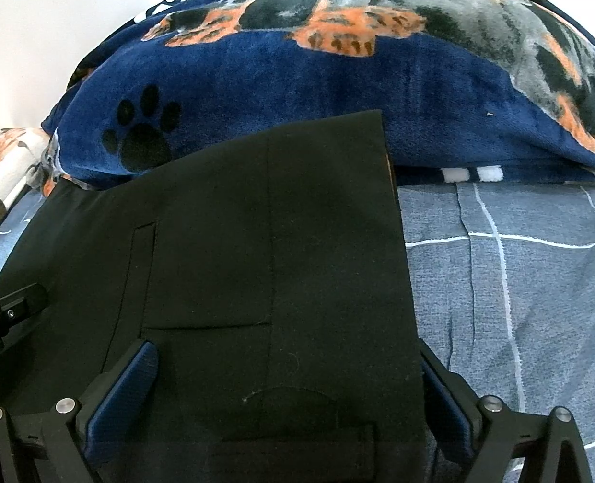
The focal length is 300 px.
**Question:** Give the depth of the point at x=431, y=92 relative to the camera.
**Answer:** Approximately 14.1 centimeters.

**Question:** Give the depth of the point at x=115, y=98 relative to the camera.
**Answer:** Approximately 18.2 centimeters.

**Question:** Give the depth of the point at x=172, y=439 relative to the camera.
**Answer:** Approximately 8.2 centimeters.

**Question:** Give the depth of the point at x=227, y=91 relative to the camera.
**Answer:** Approximately 16.2 centimeters.

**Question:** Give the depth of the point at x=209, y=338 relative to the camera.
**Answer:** Approximately 10.3 centimeters.

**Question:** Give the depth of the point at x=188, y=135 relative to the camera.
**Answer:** Approximately 17.8 centimeters.

